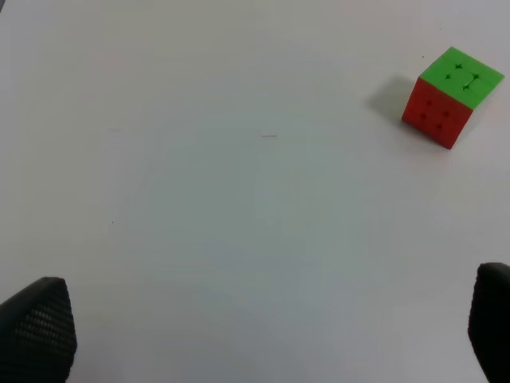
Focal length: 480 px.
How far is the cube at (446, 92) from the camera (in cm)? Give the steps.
Actual size ≈ 5.4 cm
Opposite edges: (422, 74), (473, 112)
Size in the image = √((473 - 422)² + (112 - 74)²) = 64 px
Distance from the camera = focal length · actual size / size in the image = 480 · 5.4 / 64 = 40.5 cm
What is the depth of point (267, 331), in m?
0.353
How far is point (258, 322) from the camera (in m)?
0.357
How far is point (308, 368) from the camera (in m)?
0.339
